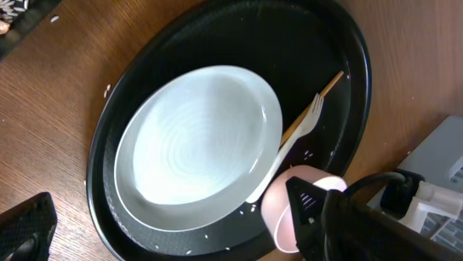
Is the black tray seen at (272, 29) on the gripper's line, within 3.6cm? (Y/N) N.
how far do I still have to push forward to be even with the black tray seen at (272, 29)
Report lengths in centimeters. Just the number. 21.1
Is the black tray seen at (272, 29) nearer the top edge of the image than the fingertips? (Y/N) Y.
